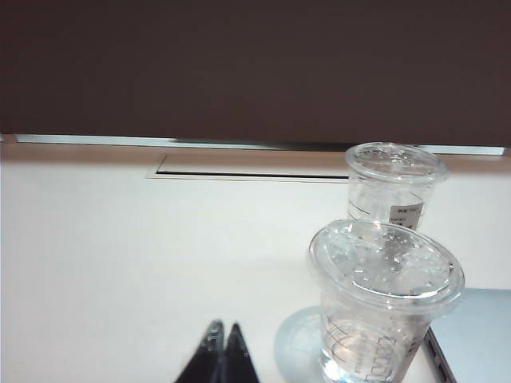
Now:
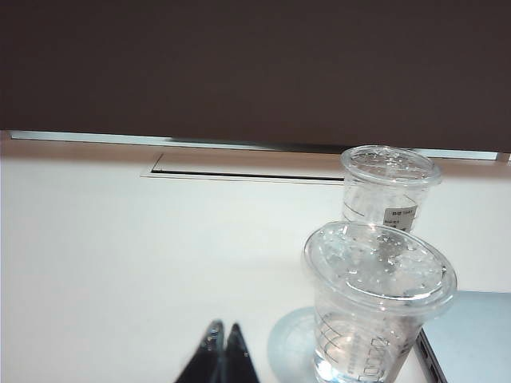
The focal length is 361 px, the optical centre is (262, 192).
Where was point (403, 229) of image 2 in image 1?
[409, 226]
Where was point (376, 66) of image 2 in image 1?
[379, 63]
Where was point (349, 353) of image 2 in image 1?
[356, 352]
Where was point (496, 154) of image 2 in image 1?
[502, 149]
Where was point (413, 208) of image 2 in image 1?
[420, 205]
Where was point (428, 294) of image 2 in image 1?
[435, 292]
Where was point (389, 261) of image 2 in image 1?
[395, 259]
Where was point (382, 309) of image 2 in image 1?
[389, 308]
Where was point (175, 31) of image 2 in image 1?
[176, 32]
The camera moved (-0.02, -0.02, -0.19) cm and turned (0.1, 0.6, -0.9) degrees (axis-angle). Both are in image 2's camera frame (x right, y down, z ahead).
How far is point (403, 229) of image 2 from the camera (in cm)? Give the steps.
Match in image 1: (409, 226)
Lens distortion: small
Corrected for the turn = (409, 226) rotated by (-0.1, -0.6, 0.9) degrees = (404, 229)
Disparity in x = 404 - 403 = 1 px, too small to triangulate
Estimated depth ≈ 35.7 cm
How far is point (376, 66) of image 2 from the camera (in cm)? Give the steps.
Match in image 1: (379, 63)
Lens distortion: small
Corrected for the turn = (379, 63) rotated by (-0.1, -0.6, 0.9) degrees = (377, 66)
Disparity in x = 377 - 376 = 1 px, too small to triangulate
Estimated depth ≈ 65.9 cm
